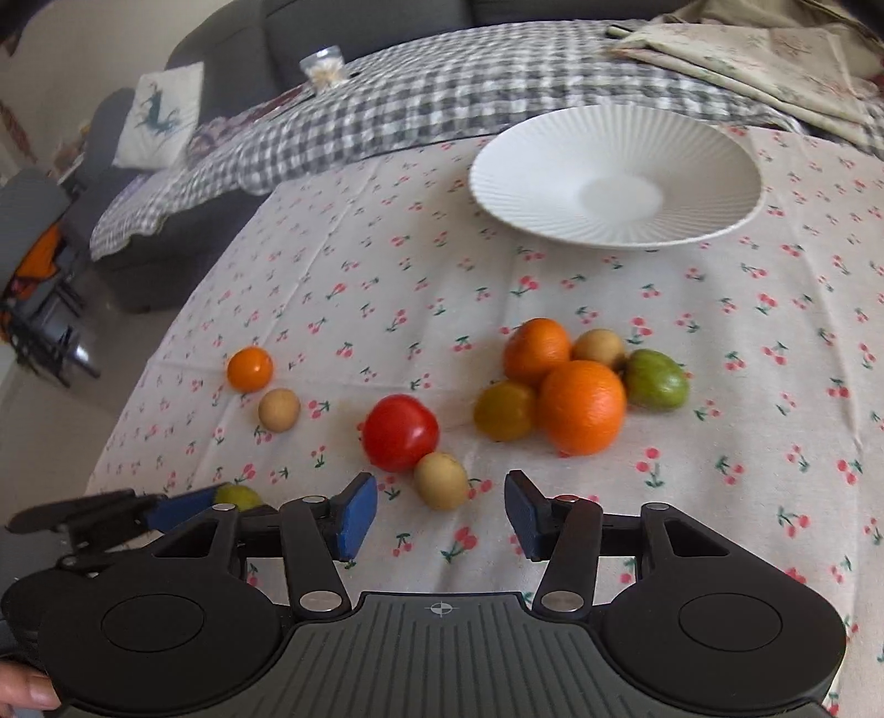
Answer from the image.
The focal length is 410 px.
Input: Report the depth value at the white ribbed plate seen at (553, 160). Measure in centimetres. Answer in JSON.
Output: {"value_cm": 29}
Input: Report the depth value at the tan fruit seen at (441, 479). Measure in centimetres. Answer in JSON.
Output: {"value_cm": 18}
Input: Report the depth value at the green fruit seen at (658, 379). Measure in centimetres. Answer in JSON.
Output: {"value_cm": 17}
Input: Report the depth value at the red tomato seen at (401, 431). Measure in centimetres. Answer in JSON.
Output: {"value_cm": 19}
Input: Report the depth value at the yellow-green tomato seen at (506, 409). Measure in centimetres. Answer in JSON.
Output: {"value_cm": 19}
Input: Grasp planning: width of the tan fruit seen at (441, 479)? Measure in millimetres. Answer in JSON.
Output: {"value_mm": 24}
